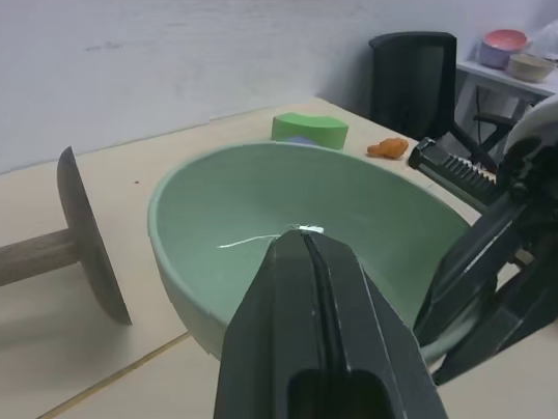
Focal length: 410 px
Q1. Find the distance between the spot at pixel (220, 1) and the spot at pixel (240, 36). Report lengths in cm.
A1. approx 7.3 cm

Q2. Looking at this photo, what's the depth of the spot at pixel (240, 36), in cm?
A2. Depth: 73.8 cm.

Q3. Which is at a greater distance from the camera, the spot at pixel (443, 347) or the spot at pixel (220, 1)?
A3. The spot at pixel (220, 1) lies farther out.

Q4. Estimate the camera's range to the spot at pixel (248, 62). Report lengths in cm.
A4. 77.5 cm or so.

